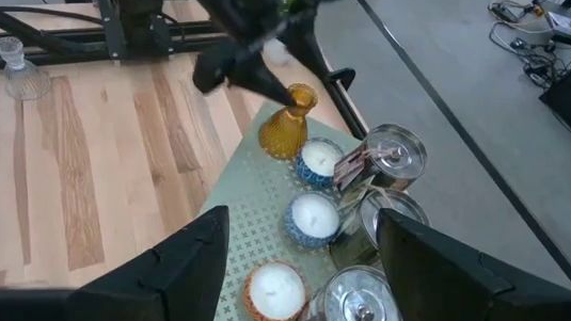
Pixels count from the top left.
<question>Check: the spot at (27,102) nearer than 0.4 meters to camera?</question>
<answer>no</answer>
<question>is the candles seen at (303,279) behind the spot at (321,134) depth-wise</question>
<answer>no</answer>
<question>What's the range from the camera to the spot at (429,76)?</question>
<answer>Maybe 2.416 meters.</answer>
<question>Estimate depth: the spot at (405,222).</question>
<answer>Somewhere near 0.094 meters.</answer>
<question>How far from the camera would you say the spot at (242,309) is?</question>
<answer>It's 0.348 meters away.</answer>
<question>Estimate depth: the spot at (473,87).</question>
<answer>Looks like 2.469 meters.</answer>
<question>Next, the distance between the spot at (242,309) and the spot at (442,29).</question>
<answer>Somewhere around 3.020 meters.</answer>
